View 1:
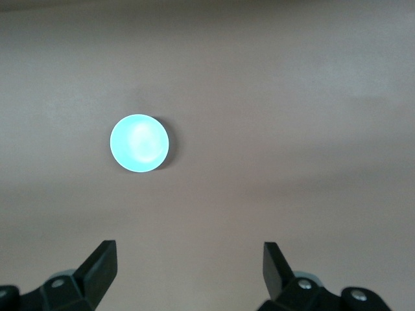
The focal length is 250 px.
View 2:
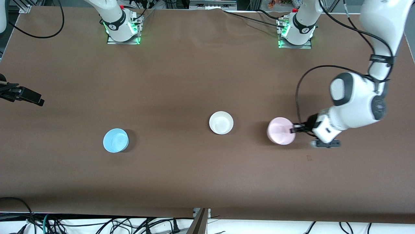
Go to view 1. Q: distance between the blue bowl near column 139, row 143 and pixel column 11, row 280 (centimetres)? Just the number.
46

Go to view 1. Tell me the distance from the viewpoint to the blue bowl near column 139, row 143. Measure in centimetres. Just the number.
55

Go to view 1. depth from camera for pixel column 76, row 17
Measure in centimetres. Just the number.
52

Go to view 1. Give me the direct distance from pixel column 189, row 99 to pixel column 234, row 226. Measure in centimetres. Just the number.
31

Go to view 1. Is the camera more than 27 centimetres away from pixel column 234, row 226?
Yes.

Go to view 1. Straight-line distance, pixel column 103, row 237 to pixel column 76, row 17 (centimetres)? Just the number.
49

